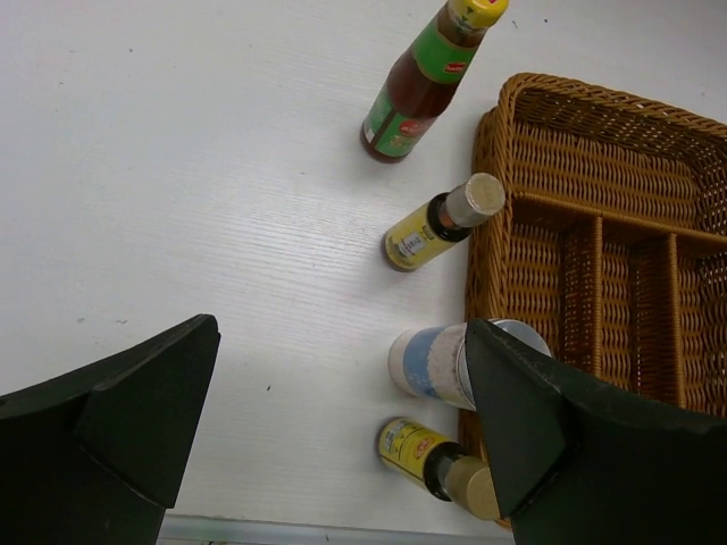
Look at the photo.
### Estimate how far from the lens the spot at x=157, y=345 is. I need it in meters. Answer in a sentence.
The spot at x=157, y=345 appears at a camera distance of 0.112 m.

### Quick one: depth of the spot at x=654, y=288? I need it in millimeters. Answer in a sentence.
The range from the camera to the spot at x=654, y=288 is 434 mm.

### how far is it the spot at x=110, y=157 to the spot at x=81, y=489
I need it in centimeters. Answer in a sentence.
Taking depth into account, the spot at x=110, y=157 and the spot at x=81, y=489 are 35.7 cm apart.

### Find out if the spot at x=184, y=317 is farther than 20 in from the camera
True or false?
false

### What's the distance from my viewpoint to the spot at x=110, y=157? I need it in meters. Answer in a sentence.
The distance from the camera to the spot at x=110, y=157 is 0.369 m.

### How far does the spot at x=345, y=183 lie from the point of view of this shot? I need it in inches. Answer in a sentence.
The range from the camera to the spot at x=345, y=183 is 16.3 in.

